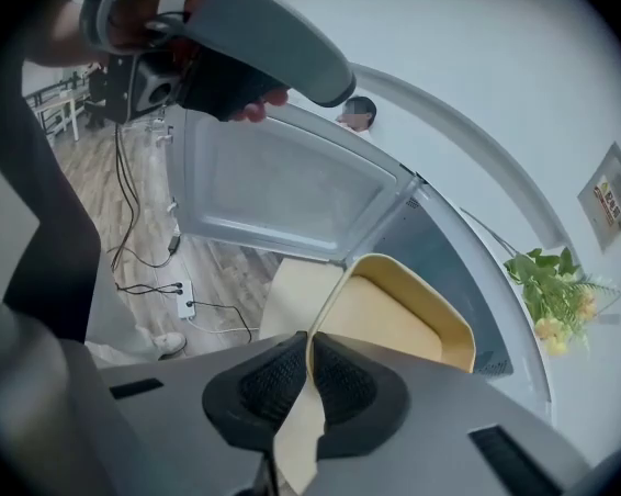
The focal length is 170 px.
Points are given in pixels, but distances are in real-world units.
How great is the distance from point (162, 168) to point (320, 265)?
6.392 ft

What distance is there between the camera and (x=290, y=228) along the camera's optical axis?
0.982ft

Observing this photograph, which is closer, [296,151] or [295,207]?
[296,151]

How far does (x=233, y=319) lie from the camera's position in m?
0.868

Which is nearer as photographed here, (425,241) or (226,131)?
(226,131)

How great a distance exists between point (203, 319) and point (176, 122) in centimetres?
97.6

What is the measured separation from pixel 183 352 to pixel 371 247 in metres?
1.019

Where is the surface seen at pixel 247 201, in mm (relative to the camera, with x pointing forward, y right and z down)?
(243, -97, -72)

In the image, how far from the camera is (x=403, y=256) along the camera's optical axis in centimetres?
41.0

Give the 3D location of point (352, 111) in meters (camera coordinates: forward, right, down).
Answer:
(1.019, 0.316, -1.023)

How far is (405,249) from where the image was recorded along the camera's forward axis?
1.286 ft

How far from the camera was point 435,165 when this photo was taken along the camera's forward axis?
940mm

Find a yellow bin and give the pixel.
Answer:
(394,311)

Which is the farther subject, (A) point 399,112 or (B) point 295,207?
(A) point 399,112

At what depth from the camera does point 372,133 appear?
1155 millimetres

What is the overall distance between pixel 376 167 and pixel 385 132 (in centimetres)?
128.0

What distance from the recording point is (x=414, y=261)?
43.5 centimetres

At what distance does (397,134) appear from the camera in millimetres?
1032
